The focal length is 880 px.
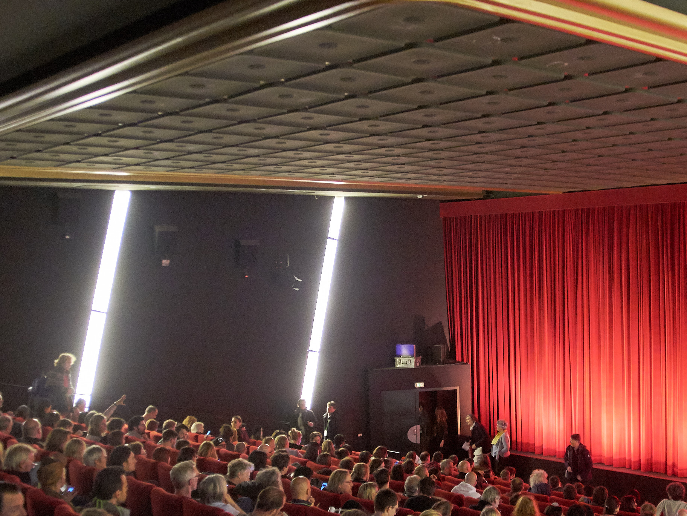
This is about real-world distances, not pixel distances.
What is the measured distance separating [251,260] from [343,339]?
7.76 ft

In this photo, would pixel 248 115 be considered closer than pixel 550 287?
Yes

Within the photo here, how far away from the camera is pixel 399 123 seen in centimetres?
818

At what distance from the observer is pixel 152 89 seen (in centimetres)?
671

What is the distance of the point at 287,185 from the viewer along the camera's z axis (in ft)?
48.3

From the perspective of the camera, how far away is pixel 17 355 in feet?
45.5

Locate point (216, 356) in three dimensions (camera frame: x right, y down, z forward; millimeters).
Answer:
(-2136, 1683, 15375)

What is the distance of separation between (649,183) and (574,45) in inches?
336

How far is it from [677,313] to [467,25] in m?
10.4

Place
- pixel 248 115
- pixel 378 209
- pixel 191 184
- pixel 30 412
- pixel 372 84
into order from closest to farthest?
1. pixel 372 84
2. pixel 248 115
3. pixel 30 412
4. pixel 191 184
5. pixel 378 209

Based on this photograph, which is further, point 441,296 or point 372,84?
point 441,296

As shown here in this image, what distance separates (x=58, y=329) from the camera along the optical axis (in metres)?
14.3

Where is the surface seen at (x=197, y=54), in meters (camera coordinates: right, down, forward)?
(-0.88, -1.24, 5.64)

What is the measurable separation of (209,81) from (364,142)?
125 inches

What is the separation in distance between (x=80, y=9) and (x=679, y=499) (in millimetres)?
7921

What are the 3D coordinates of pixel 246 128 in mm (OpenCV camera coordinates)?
(-905, -1219, 8642)

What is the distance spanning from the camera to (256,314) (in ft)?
51.8

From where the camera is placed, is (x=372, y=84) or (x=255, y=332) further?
(x=255, y=332)

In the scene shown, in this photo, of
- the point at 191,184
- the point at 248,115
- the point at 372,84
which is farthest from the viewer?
the point at 191,184

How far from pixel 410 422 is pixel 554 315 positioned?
10.9ft

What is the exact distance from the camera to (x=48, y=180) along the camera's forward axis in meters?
13.2

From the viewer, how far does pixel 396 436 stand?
52.8ft

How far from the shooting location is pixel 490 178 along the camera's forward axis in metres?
12.8
